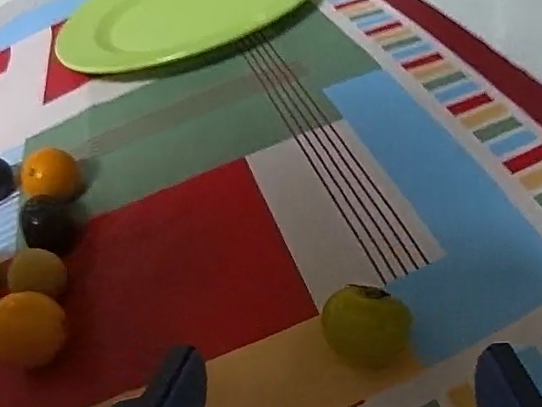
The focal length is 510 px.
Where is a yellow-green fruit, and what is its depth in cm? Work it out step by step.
Location: (367, 325)
Edges: (321, 314), (409, 336)
Apparent span = sqrt((409 - 321)**2 + (336 - 314)**2) = 91 px
Actual span ~ 2.9 cm
Depth = focal length * actual span / apparent span = 510 * 2.9 / 91 = 16.3 cm
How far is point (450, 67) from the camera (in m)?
0.286
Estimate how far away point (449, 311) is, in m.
0.183
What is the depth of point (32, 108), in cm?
32.4
